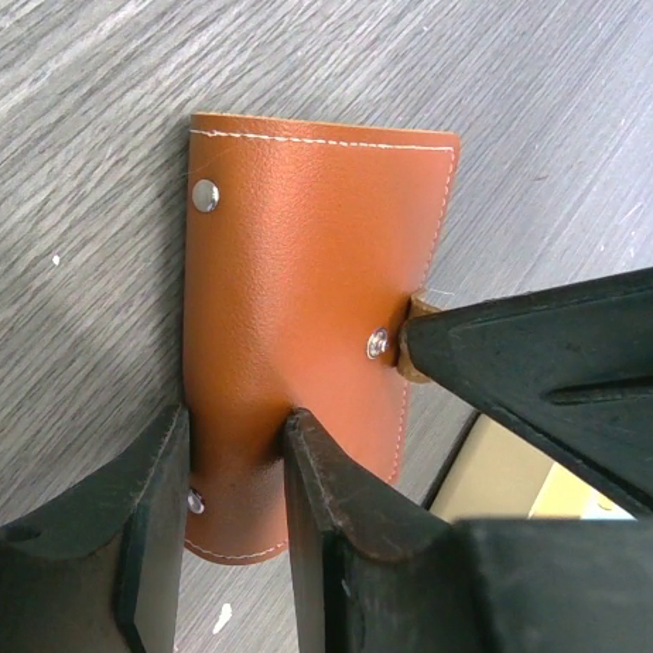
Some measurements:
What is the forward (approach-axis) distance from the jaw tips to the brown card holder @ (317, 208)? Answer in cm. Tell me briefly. I'd say 2.0 cm.
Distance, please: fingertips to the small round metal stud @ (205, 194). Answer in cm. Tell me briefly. 5.5 cm.
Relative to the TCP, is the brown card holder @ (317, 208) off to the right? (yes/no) Yes.
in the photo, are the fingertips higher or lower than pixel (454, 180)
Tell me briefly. The fingertips are lower in the photo.
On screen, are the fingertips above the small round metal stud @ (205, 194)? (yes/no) No.
